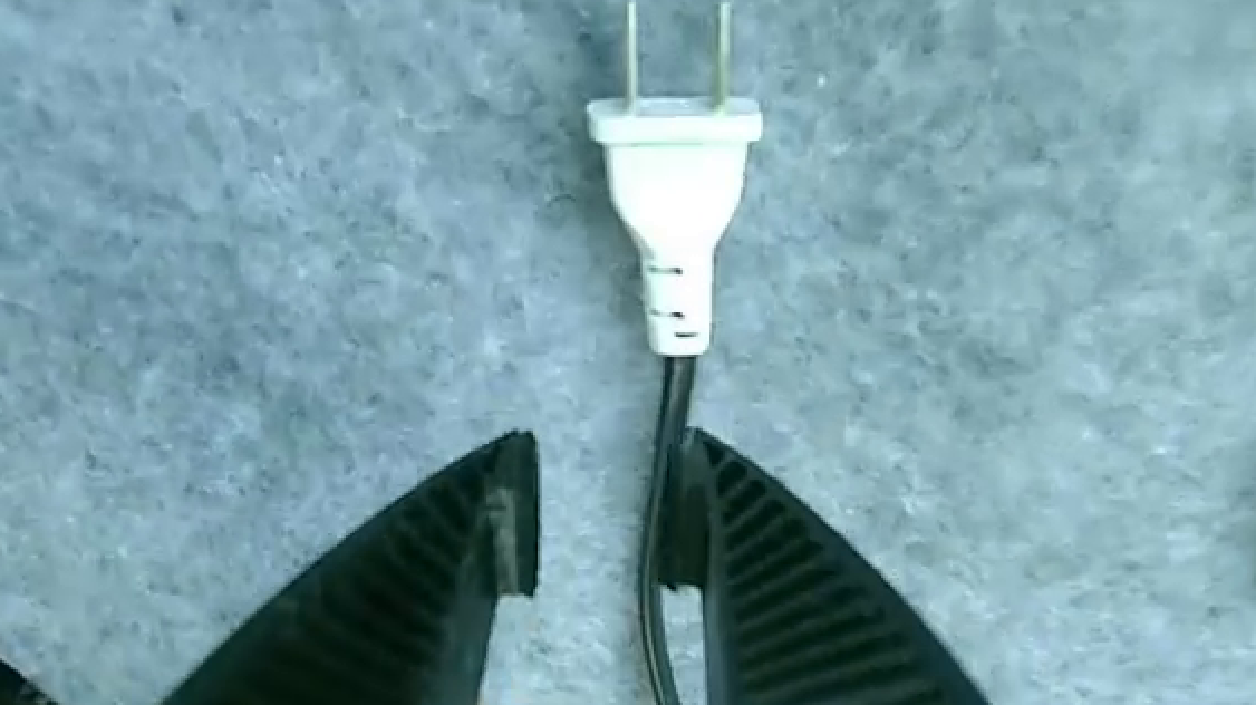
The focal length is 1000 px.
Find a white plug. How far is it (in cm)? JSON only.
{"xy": [677, 150], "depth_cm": 13.9}
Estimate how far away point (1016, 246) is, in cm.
15.6
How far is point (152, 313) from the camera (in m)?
0.163
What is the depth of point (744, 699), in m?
0.084
